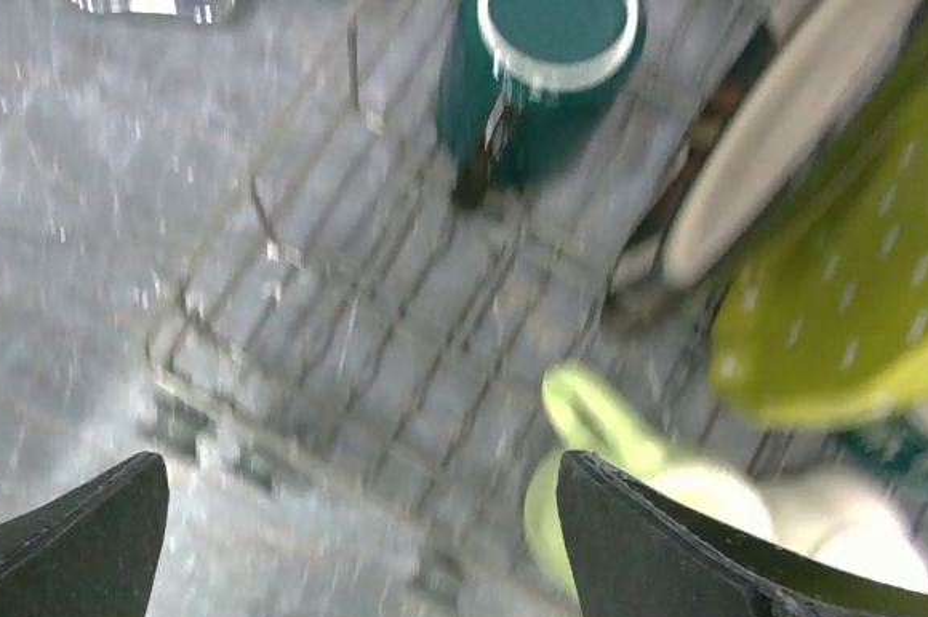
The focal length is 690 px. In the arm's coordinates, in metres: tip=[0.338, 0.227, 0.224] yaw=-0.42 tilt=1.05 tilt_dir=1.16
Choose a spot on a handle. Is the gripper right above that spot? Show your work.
Handle: pixel (600, 416)
Where the gripper would land: (369, 486)
Offset right in the picture ≈ 0.093 m
Offset up in the picture ≈ 0.025 m
Picture right, in the arm's axes = (cos(yaw), sin(yaw)) = (cos(-0.42), sin(-0.42)) = (0.913, -0.408)
Picture up, in the arm's axes = (-sin(yaw), cos(yaw)) = (0.408, 0.913)
Move = offset right · picture right + offset up · picture up = 0.093 · (0.913, -0.408) + 0.025 · (0.408, 0.913) = (0.095, -0.015) m
Target = tip + move = (0.338, 0.227) + (0.095, -0.015) = (0.433, 0.212) m
Distance to move = √(0.095² + (-0.015)²) = 0.096 m
Lined up (within 0.02 m)? 0.096 ≥ 0.02, so no
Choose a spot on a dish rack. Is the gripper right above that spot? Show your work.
Dish rack: pixel (365, 318)
Where the gripper would land: (369, 486)
Offset right in the picture ≈ -0.002 m
Offset up in the picture ≈ 0.089 m
Picture right, in the arm's axes = (cos(yaw), sin(yaw)) = (cos(-0.42), sin(-0.42)) = (0.913, -0.408)
Picture up, in the arm's axes = (-sin(yaw), cos(yaw)) = (0.408, 0.913)
Move = offset right · picture right + offset up · picture up = -0.002 · (0.913, -0.408) + 0.089 · (0.408, 0.913) = (0.034, 0.082) m
Target = tip + move = (0.338, 0.227) + (0.034, 0.082) = (0.372, 0.309) m
Distance to move = √(0.034² + 0.082²) = 0.089 m
Lined up (within 0.02 m)? 0.089 ≥ 0.02, so no
